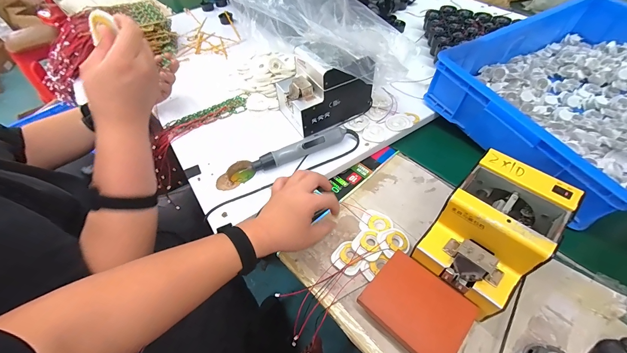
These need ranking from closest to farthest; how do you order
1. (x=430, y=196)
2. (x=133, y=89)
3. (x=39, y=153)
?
(x=133, y=89), (x=430, y=196), (x=39, y=153)

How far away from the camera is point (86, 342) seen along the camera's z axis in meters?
0.250

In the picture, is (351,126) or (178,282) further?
(351,126)

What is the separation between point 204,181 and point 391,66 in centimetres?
44.0

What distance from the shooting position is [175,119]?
695 millimetres

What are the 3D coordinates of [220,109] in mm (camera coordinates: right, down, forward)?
(-231, -166, 687)

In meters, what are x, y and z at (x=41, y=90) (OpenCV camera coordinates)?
(-1.947, -0.617, 1.978)

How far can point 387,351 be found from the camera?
15.17 inches

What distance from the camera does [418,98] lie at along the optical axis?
0.695 metres

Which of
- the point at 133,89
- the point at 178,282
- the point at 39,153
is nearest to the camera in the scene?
the point at 178,282

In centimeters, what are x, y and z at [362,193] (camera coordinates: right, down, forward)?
(10.0, 3.5, 56.1)

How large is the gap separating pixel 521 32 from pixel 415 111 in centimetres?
31.9

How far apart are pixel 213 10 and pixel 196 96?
59.4cm

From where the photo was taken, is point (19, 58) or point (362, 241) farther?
point (19, 58)

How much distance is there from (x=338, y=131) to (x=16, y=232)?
502 millimetres

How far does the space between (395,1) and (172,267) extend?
108.9 centimetres

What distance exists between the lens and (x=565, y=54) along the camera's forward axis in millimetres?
726

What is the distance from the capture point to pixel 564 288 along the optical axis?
0.417m

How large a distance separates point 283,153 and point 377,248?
0.252 metres

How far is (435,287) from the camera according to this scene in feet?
1.286

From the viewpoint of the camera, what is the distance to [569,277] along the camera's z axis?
1.395 ft

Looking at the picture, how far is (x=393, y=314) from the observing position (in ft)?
1.248

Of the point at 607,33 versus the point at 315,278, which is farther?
the point at 607,33
